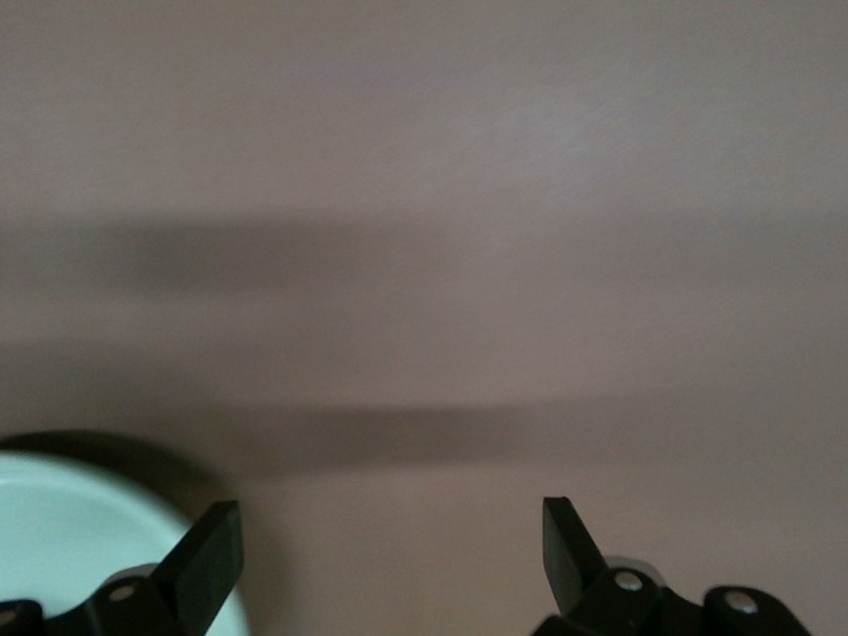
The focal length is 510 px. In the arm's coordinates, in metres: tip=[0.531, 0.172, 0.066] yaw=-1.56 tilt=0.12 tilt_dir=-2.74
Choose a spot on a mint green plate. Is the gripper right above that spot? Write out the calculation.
Mint green plate: pixel (77, 524)
Spot straight below the gripper: (393, 413)
Offset right in the picture ~ -0.145 m
Offset up in the picture ~ -0.045 m
Picture right, in the arm's axes = (cos(yaw), sin(yaw)) = (cos(-1.56), sin(-1.56)) = (0.011, -1.000)
Picture up, in the arm's axes = (-sin(yaw), cos(yaw)) = (1.000, 0.011)
Move = offset right * picture right + offset up * picture up = -0.145 * (0.011, -1.000) + (-0.045) * (1.000, 0.011) = (-0.047, 0.145) m
Goal = tip + move = (0.531, 0.172) + (-0.047, 0.145) = (0.484, 0.317) m
Length of the move = sqrt((-0.047)**2 + 0.145**2) = 0.152 m
Lined up (within 0.02 m)? 0.152 >= 0.02, so no
